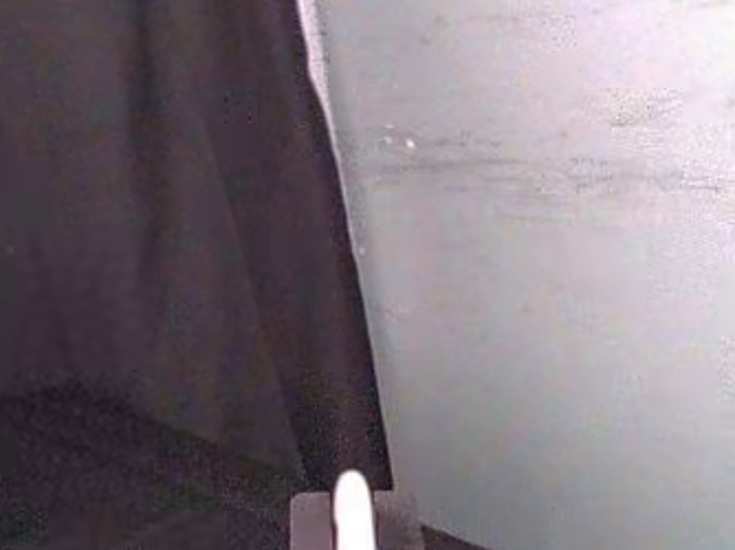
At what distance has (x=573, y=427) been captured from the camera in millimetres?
821

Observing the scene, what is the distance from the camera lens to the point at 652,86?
0.668 m

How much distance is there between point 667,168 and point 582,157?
7.1cm

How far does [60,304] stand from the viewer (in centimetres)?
84.2

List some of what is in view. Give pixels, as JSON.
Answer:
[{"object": "white handle", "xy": [353, 533]}]

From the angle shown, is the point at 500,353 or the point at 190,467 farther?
the point at 500,353

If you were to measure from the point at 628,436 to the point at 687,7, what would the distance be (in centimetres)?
36.6

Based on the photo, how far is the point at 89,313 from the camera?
2.806 feet

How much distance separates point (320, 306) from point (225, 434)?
0.176 metres

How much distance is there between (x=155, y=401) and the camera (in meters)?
0.902

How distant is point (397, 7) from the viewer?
2.613 ft

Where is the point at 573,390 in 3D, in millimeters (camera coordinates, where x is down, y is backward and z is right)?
(102, -807, 183)

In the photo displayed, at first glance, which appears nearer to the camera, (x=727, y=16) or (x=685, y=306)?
(x=727, y=16)

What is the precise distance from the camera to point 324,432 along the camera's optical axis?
0.948 metres

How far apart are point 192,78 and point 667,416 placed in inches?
20.83

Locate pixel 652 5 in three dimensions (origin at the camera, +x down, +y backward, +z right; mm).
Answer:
(-201, -647, 212)

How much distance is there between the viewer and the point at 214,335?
0.913 meters

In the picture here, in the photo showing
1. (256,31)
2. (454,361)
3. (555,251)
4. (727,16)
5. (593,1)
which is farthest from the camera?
(454,361)
